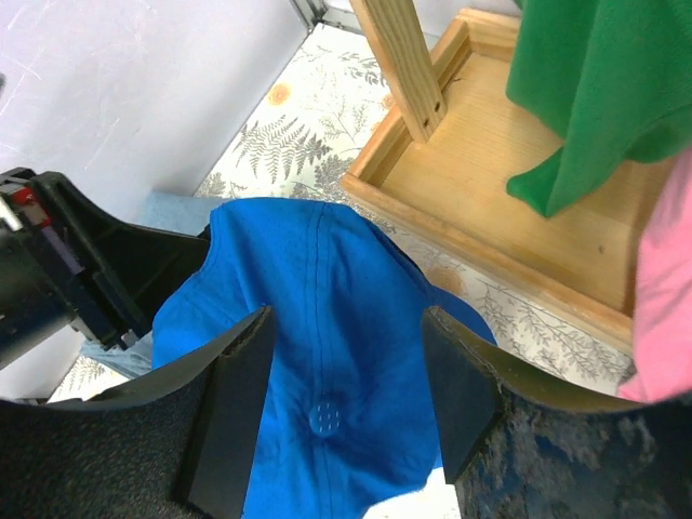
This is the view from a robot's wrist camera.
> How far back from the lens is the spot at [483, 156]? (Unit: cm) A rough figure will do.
44 centimetres or so.
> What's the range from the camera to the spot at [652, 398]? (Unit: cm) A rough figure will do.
Looks like 30 centimetres.
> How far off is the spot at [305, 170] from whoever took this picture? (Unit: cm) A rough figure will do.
It's about 53 centimetres away.
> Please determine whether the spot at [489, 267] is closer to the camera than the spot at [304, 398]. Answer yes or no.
no
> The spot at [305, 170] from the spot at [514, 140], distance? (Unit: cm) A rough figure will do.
That's roughly 25 centimetres.
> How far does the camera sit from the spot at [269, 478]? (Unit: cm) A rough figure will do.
Its depth is about 18 centimetres.
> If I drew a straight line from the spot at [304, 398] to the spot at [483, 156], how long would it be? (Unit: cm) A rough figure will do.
Estimated: 35 centimetres.
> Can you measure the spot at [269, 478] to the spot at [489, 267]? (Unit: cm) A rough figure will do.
Looks like 26 centimetres.
